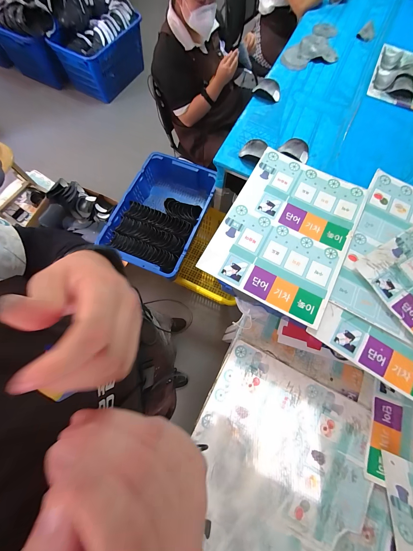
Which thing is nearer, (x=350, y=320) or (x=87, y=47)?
(x=350, y=320)

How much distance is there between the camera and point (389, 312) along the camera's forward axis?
0.64m

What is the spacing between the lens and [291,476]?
2.114 ft

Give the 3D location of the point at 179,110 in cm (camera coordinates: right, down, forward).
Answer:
(-13.7, -84.5, 111.9)

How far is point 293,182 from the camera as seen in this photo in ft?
2.52

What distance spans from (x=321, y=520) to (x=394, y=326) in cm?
58.7

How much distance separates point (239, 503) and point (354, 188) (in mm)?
1046

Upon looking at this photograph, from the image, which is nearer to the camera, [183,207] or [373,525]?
[373,525]

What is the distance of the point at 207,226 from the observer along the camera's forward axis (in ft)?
4.84

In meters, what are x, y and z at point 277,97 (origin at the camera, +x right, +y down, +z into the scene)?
(0.370, -0.923, 1.137)

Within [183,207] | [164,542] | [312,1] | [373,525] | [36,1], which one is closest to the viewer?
[164,542]

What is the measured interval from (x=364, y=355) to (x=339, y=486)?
39.9 centimetres

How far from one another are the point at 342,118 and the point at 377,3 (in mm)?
1200

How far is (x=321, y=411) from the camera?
27.61 inches

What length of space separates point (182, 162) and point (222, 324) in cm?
103.4

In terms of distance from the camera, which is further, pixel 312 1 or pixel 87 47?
pixel 87 47

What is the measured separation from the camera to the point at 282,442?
67.6cm

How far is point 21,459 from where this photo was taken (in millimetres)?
196

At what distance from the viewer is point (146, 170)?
1.27m

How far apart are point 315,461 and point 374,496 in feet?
0.66

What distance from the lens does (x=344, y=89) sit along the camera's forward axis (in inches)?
46.91

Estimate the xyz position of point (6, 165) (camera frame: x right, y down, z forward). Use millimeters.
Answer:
(-1089, -598, 1193)

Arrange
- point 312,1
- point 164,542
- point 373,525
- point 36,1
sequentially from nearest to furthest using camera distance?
point 164,542
point 373,525
point 312,1
point 36,1
